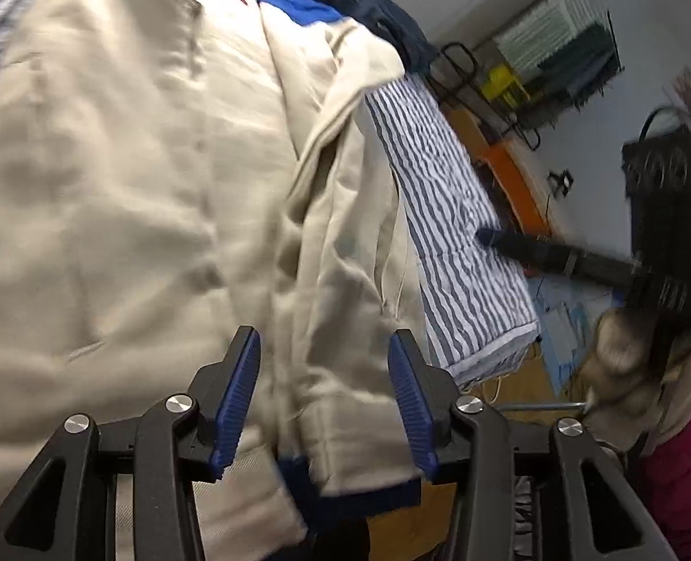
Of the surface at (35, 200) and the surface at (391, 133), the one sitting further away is the surface at (391, 133).
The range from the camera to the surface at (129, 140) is 16 centimetres.
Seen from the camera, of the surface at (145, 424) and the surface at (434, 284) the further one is the surface at (434, 284).
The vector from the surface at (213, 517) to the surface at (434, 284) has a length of 29 centimetres.
